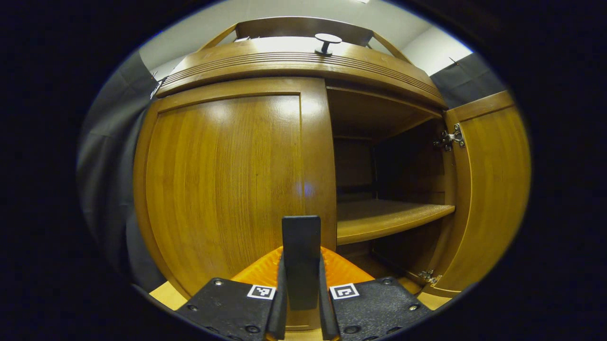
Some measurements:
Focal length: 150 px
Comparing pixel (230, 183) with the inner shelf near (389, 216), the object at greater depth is the inner shelf near (389, 216).
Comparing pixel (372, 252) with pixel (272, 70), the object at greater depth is pixel (372, 252).
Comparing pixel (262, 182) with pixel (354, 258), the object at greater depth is pixel (354, 258).
